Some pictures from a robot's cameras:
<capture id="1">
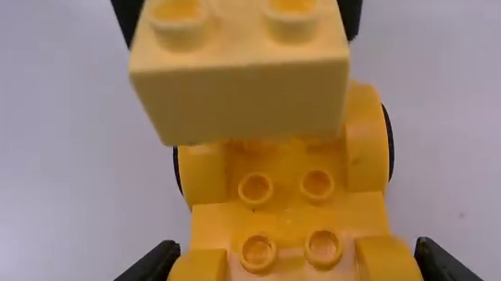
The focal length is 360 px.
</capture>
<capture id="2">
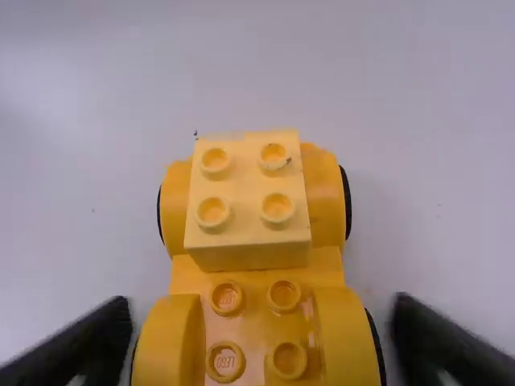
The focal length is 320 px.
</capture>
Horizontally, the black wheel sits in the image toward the right.
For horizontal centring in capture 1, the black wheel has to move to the left.
